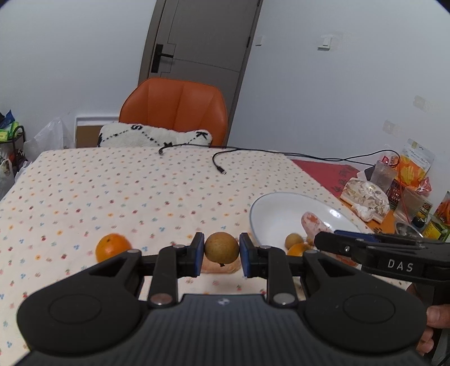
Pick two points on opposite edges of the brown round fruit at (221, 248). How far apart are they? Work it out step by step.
True size: about 2.2 cm
Endpoints: (221, 232), (221, 264)
Size in pixels = 264 - 232 = 32 px
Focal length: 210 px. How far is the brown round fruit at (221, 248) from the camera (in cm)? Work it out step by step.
Distance = focal length * true size / size in pixels = 210 * 2.2 / 32 = 14.4 cm
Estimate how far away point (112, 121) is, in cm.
143.7
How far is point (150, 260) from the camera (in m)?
0.097
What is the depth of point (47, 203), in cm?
23.8
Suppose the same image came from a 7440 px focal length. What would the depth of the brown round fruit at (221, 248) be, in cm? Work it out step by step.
Distance = focal length * true size / size in pixels = 7440 * 2.2 / 32 = 511.5 cm
